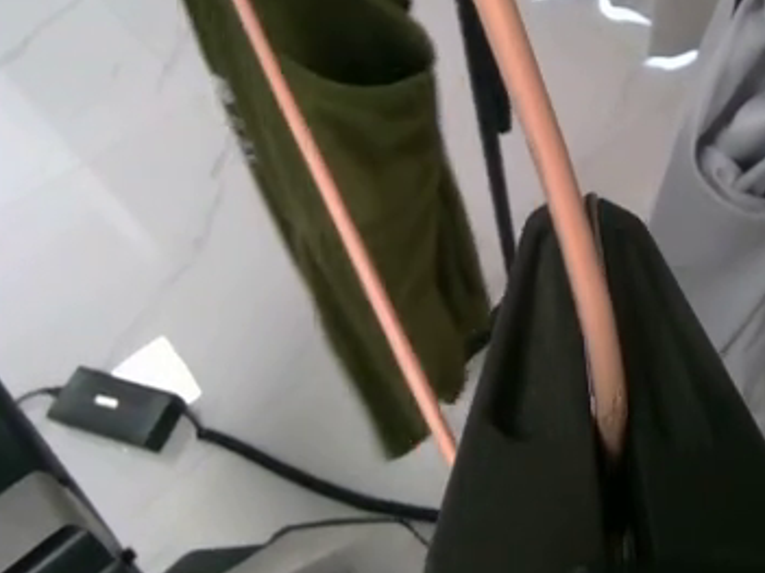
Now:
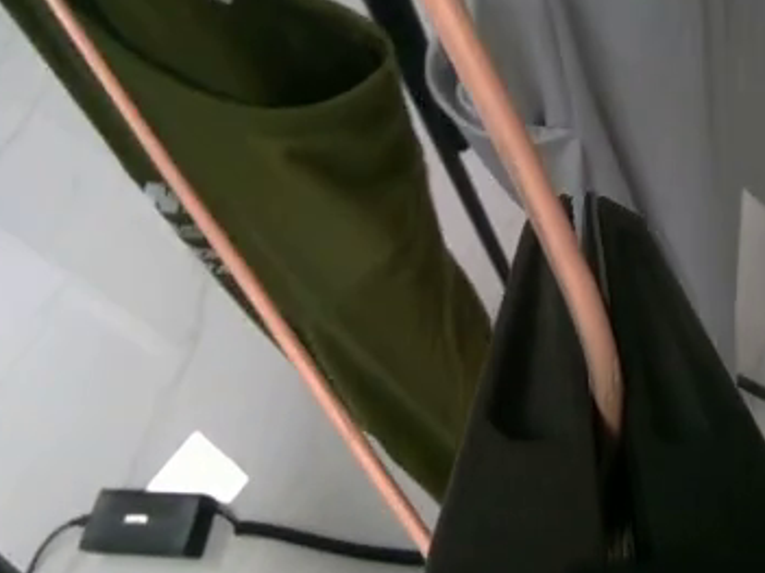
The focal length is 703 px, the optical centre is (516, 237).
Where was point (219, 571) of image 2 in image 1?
[173, 469]
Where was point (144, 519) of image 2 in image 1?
[114, 404]
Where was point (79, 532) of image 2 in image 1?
[49, 401]
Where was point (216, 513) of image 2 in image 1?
[183, 414]
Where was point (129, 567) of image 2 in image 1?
[90, 445]
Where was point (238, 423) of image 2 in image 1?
[221, 337]
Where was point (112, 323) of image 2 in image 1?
[121, 213]
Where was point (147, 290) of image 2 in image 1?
[161, 190]
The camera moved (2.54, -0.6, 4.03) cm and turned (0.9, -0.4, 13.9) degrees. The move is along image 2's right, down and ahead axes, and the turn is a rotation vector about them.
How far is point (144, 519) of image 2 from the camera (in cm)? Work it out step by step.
In image 1: (114, 404)
Lens distortion: small
Corrected for the turn = (114, 404) rotated by (-0.9, 0.4, -13.9) degrees = (172, 506)
Shift in x = 172 - 144 = 28 px
Pixels from centre = 172 - 516 = -344 px
Depth = (focal length * move right - pixels from centre * move ahead) / shift = (703 * 2.54 - (-344) * 4.03) / 28 = (1785.62 - (-1386.32)) / 28 = 3171.94 / 28 = 113.3 cm
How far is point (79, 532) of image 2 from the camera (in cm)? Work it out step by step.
In image 1: (49, 401)
Lens distortion: small
Corrected for the turn = (49, 401) rotated by (-0.9, 0.4, -13.9) degrees = (108, 519)
Shift in x = 108 - 79 = 29 px
Pixels from centre = 108 - 516 = -408 px
Depth = (focal length * move right - pixels from centre * move ahead) / shift = (703 * 2.54 - (-408) * 4.03) / 29 = (1785.62 - (-1644.24)) / 29 = 3429.86 / 29 = 118.3 cm
